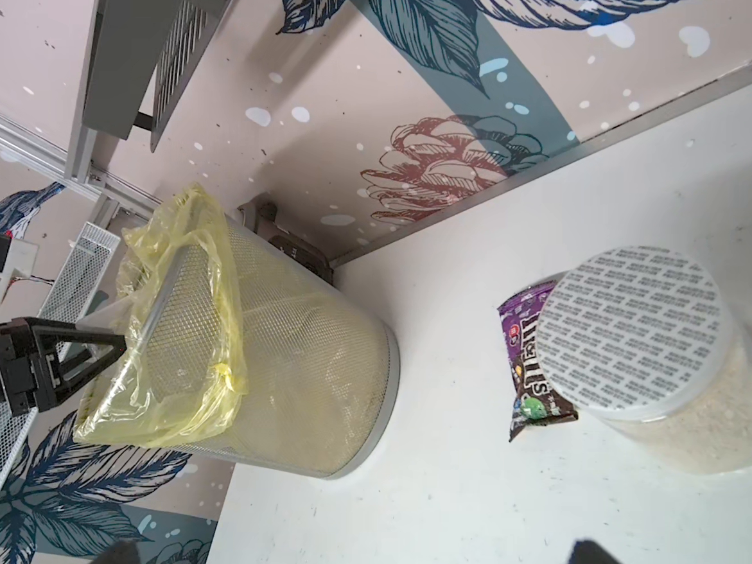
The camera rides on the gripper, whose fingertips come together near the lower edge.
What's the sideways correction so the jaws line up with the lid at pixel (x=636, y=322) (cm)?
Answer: 13 cm to the right
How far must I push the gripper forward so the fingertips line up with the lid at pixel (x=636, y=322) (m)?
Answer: 0.12 m
